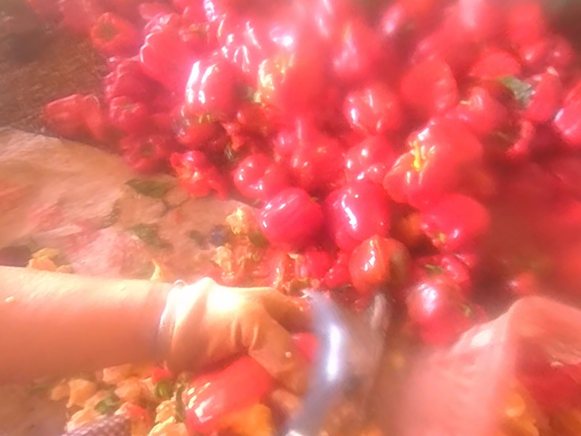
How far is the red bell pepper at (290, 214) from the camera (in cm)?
65.7
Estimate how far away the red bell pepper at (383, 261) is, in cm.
61.0
